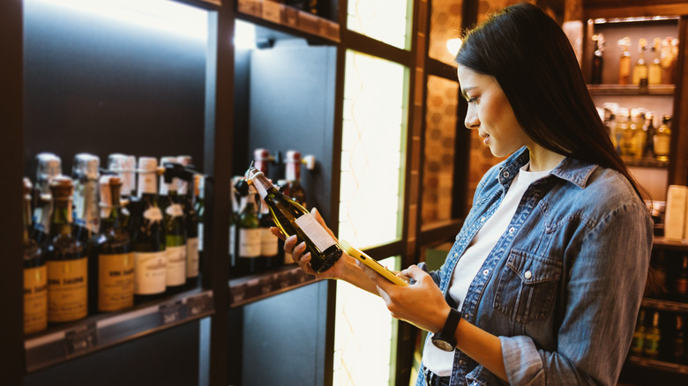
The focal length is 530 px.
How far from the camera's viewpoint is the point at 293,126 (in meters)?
2.07

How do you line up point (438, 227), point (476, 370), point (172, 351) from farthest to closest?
1. point (438, 227)
2. point (172, 351)
3. point (476, 370)

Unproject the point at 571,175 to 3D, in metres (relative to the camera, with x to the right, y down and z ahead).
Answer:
(0.47, -0.04, 1.10)

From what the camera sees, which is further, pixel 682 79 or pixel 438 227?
pixel 682 79

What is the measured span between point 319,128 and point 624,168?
1.14 metres

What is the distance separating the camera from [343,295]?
2.24 meters

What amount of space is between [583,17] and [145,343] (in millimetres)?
4210

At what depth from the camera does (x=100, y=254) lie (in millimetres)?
1363

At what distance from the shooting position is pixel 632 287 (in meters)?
1.01

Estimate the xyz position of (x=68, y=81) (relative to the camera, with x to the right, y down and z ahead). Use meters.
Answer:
(-0.84, -0.34, 1.61)

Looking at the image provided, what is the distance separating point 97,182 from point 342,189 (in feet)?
3.20

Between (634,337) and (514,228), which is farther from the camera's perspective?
(634,337)

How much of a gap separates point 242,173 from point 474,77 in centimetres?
129

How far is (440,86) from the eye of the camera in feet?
10.8

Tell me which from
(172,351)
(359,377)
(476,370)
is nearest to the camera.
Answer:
(476,370)

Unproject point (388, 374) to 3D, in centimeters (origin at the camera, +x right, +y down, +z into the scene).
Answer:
(22, 92, 268)

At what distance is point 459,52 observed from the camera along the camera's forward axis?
4.04ft

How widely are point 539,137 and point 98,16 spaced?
1.40m

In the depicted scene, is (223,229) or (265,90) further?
(265,90)

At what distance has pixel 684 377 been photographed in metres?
3.88

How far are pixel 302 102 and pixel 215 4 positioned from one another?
66cm

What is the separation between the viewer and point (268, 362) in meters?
2.17

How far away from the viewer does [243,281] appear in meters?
1.64
